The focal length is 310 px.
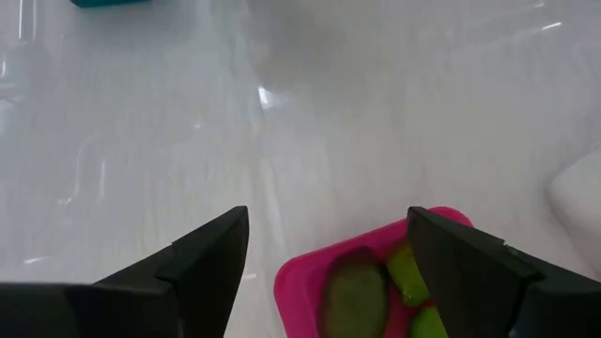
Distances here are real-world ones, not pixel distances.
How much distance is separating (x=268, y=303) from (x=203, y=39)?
0.880ft

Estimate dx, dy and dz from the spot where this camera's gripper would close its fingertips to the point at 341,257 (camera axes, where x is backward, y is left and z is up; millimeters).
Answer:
(-98, -16, -40)

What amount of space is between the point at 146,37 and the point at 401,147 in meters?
0.295

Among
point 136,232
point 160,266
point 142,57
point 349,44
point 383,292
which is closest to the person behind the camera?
point 160,266

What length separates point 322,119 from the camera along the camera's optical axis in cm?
27.9

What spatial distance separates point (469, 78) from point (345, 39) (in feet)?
0.395

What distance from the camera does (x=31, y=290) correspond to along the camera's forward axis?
0.114 ft

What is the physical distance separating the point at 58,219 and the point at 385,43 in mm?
354

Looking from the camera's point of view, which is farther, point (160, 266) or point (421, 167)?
point (421, 167)

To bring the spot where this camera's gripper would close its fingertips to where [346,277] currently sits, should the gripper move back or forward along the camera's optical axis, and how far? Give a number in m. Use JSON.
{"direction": "forward", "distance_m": 0.089}

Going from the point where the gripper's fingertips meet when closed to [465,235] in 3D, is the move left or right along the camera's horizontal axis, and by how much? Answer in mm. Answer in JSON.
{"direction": "right", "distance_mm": 33}

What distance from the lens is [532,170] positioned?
0.245 meters

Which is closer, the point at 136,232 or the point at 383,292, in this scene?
the point at 383,292

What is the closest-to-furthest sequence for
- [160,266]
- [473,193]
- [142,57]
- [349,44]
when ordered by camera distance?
[160,266] → [473,193] → [349,44] → [142,57]

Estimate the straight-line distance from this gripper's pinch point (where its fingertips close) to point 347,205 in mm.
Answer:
149

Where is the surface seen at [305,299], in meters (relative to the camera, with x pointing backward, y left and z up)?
(-0.195, -0.002, -0.082)

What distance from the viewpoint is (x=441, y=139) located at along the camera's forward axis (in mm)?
261

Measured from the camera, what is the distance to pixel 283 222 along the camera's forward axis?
0.850 ft

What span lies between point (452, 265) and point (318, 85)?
0.235 metres

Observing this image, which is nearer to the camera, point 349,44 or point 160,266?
point 160,266

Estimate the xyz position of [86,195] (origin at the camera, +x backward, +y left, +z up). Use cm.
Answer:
(-28.9, 20.7, -2.3)

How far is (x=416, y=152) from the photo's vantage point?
0.854 ft

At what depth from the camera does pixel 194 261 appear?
0.066m

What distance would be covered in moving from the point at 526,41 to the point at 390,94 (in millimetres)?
133

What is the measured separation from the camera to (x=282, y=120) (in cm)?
28.4

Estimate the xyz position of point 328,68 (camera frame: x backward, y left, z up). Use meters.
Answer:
(-0.292, -0.024, 0.100)

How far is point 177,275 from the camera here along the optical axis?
0.060 meters
